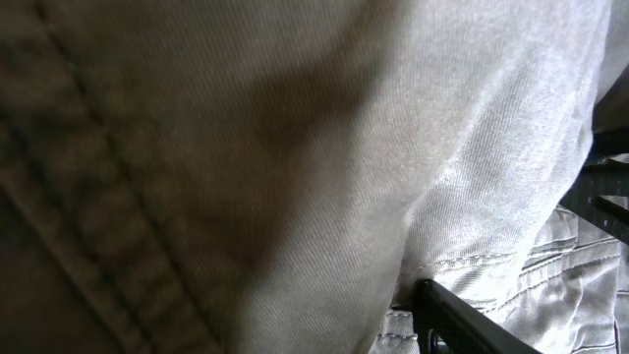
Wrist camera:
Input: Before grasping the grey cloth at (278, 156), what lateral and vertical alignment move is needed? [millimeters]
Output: left 6, up 48
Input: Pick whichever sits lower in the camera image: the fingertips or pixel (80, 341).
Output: pixel (80, 341)
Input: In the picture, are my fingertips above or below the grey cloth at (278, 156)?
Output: below
